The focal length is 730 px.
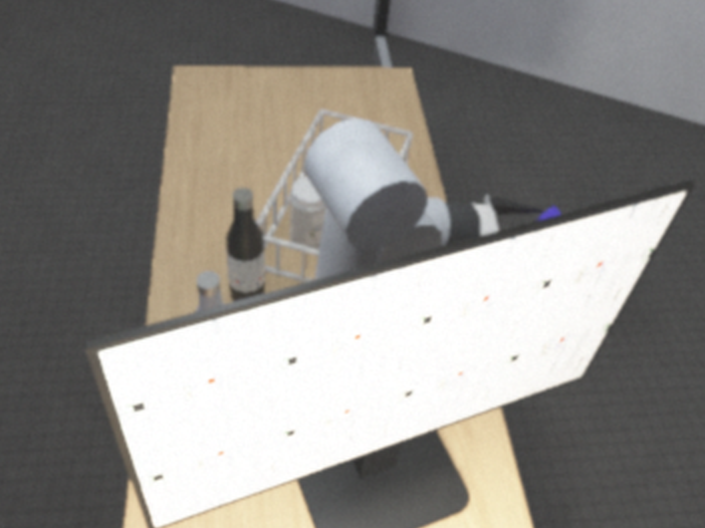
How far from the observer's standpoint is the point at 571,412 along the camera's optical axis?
205.5cm

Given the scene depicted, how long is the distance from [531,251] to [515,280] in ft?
0.139

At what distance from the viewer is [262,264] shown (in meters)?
1.157

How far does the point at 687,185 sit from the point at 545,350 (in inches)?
10.82

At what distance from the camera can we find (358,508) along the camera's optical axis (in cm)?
99.7

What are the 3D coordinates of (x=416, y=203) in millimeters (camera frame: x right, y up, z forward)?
(70, 65, 778)

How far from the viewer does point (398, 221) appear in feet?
2.583

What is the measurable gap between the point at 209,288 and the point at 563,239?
453mm

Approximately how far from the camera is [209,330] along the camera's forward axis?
0.617m

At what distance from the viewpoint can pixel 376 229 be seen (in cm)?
78.0

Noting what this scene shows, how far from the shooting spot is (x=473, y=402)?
954mm

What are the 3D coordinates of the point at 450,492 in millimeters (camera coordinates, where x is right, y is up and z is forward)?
(138, -318, 1021)

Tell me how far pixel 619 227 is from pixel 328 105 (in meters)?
0.941

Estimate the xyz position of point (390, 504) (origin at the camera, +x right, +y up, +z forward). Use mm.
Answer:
(53, -328, 1003)

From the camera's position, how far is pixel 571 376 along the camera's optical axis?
1.024m

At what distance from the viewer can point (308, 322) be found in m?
0.666
